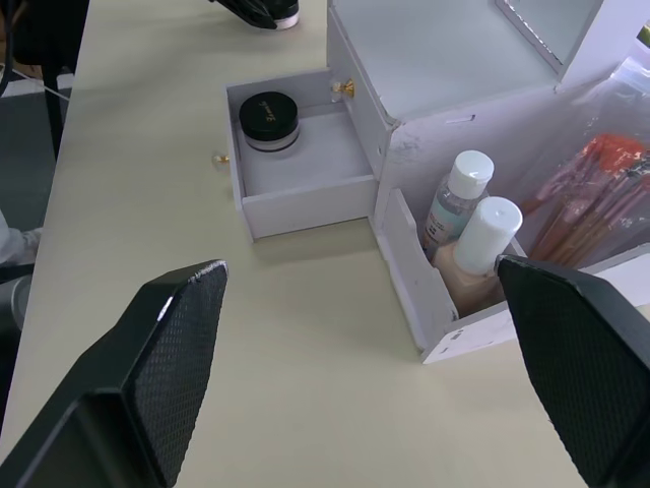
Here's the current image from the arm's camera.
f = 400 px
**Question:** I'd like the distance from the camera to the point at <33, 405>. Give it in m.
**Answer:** 0.265

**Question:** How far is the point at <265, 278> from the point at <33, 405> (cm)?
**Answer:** 17.8

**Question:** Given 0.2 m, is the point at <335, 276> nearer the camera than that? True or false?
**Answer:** False.

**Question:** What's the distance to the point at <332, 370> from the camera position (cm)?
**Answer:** 28.2

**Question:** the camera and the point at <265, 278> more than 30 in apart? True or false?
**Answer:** False.

